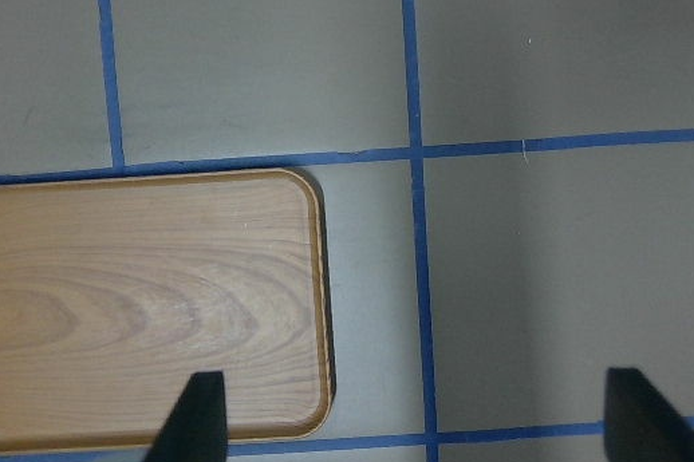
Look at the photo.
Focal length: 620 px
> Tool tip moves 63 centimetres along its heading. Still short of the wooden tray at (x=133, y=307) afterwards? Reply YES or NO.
NO
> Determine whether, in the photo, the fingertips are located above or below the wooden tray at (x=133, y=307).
below
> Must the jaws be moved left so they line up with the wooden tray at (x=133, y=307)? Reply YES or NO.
YES
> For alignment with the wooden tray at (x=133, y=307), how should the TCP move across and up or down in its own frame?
20.2 centimetres to the left, then 10.0 centimetres down
